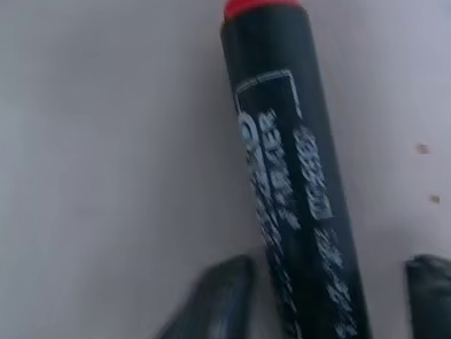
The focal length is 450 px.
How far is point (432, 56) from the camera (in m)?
0.11
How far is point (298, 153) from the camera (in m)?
0.09
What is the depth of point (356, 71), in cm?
10.7
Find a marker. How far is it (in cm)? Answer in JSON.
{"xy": [265, 31], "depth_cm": 8.7}
